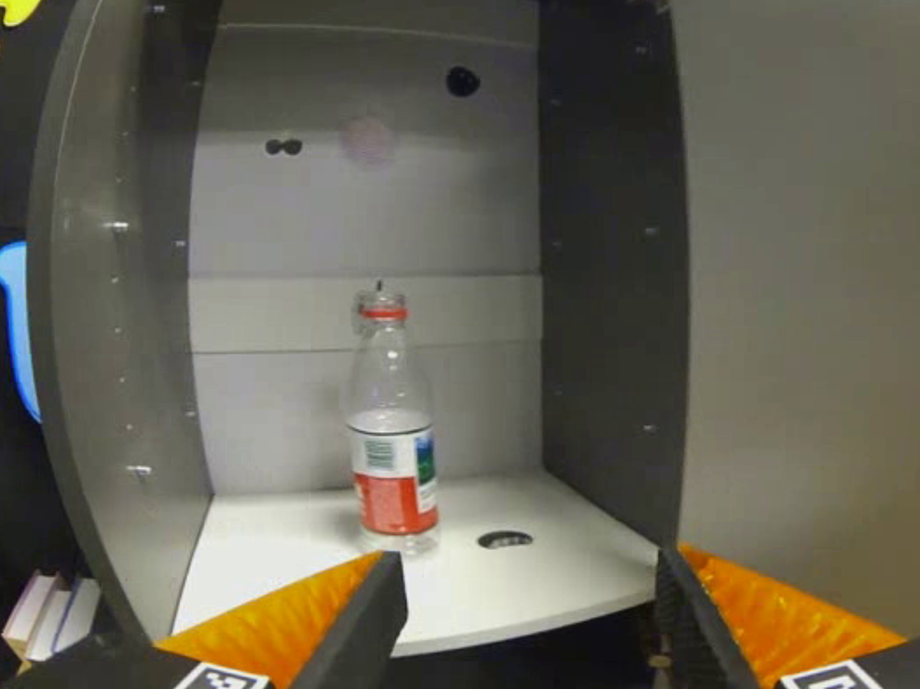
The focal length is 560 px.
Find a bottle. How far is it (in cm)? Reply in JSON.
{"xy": [390, 395], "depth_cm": 37.2}
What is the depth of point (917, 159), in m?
0.187
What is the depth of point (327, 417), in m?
0.512
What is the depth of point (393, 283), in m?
0.534
